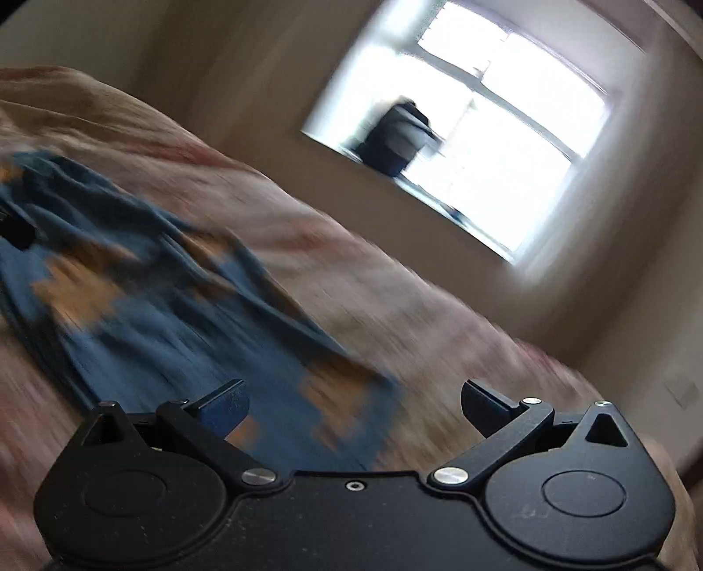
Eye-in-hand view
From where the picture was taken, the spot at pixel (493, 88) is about 1.8 metres away.
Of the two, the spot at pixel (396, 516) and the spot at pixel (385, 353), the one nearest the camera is the spot at pixel (396, 516).
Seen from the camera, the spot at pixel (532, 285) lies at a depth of 1.4 metres.
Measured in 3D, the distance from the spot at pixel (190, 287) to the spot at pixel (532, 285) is 1.5 metres.
